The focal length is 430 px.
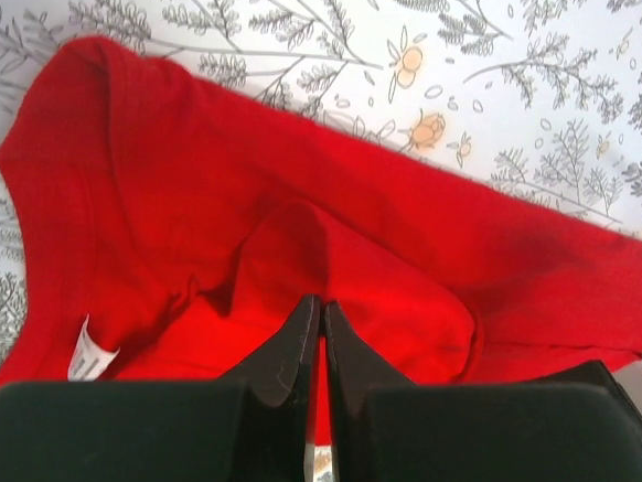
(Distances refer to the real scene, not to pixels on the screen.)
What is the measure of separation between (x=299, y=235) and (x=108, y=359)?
0.10 metres

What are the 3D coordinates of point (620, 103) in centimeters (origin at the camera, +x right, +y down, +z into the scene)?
(18.6, -8.5, 26.6)

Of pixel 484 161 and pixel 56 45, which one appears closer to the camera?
pixel 56 45

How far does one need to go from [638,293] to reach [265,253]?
0.39 metres

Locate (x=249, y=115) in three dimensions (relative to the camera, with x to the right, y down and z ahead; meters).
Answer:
(-0.029, -0.050, 0.175)

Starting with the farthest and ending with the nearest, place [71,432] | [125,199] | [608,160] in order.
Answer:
[608,160]
[125,199]
[71,432]

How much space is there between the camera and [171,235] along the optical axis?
0.19 metres

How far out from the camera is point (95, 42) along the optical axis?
0.14 m

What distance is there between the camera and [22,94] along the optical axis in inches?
5.88

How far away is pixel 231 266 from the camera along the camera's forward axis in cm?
20.6

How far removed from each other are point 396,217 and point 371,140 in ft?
0.15

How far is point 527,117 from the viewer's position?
24.3 cm

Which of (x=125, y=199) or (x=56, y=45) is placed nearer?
(x=56, y=45)

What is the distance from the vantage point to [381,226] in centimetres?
23.7

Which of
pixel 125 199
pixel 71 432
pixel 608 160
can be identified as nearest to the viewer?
pixel 71 432

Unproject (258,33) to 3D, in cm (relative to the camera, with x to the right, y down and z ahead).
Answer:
(-2.4, -8.0, 16.8)

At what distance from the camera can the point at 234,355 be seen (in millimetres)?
230

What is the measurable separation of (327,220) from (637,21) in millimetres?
204

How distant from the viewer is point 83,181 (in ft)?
0.54

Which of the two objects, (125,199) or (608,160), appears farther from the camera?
(608,160)

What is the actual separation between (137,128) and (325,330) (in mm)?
103

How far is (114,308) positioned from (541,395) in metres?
0.20

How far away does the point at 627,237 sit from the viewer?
34.8 cm
